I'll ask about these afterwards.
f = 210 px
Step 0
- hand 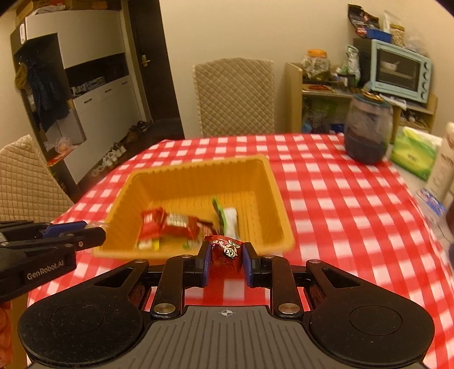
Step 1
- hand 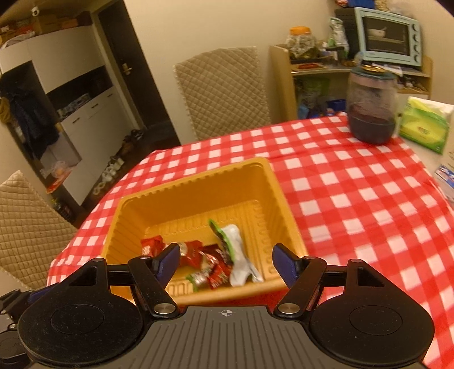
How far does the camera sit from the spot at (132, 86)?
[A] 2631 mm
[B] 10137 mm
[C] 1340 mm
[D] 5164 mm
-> A
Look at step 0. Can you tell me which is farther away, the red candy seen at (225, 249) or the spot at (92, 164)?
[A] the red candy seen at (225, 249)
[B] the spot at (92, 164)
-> B
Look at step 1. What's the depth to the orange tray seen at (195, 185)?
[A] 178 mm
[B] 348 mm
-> B
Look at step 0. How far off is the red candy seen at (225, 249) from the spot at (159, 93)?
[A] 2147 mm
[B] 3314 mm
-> B
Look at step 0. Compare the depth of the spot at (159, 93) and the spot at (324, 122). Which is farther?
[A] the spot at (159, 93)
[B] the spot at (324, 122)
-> A
